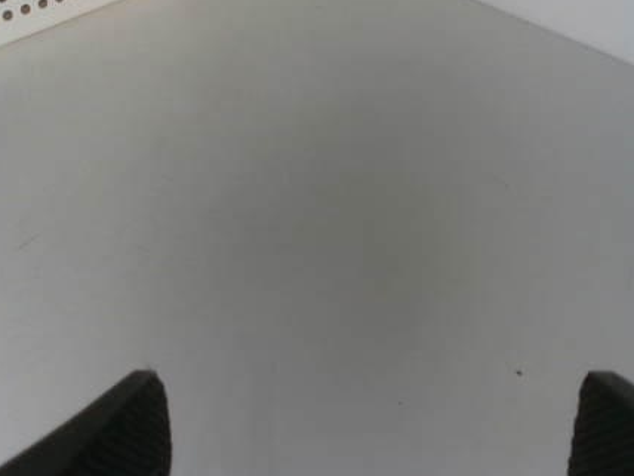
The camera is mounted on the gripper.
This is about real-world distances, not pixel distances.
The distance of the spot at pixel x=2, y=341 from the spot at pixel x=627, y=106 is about 471 millimeters.
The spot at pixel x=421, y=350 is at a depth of 368 millimeters.
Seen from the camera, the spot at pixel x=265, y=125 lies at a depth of 506 millimeters.
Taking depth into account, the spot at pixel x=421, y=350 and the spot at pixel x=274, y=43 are 334 millimeters apart.
